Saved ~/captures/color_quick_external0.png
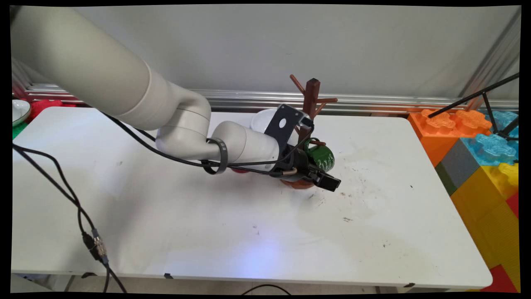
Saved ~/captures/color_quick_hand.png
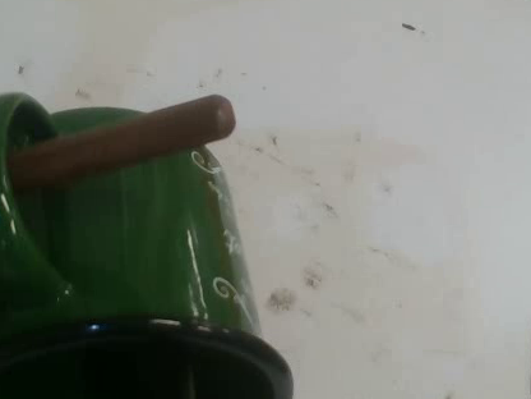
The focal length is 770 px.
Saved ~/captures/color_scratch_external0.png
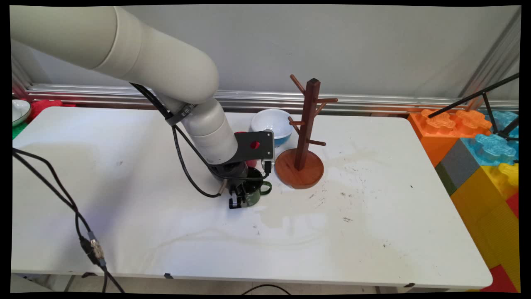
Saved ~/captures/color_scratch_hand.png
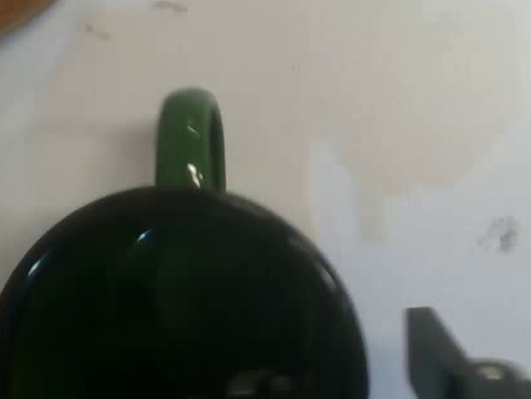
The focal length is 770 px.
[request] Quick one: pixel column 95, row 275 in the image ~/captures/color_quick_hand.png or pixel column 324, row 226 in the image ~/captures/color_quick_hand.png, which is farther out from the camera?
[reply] Pixel column 324, row 226 in the image ~/captures/color_quick_hand.png.
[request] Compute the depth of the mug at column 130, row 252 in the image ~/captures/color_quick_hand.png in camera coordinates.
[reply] Close to 17.2 centimeters.
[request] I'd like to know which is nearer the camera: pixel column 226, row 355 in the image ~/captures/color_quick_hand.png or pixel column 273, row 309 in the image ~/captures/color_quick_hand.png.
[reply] That's pixel column 226, row 355 in the image ~/captures/color_quick_hand.png.
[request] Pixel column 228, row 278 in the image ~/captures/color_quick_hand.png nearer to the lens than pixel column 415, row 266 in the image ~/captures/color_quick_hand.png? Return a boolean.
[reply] True
